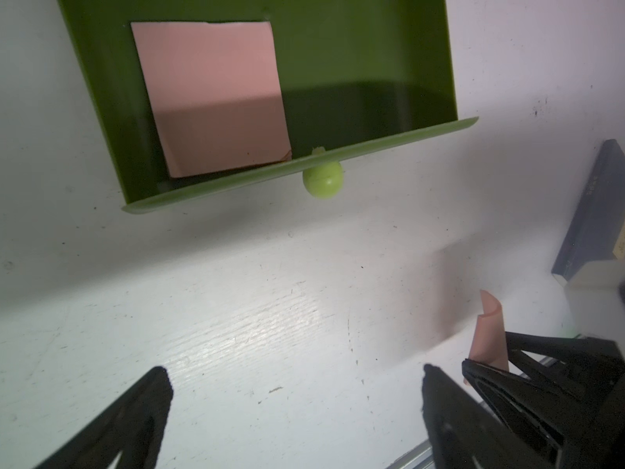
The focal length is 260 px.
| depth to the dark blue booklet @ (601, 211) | 347 mm |
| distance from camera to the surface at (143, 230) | 152 mm |
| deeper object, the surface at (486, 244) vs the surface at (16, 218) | the surface at (486, 244) |
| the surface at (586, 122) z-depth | 334 mm |
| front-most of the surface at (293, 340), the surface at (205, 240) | the surface at (205, 240) |
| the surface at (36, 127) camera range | 128 mm |
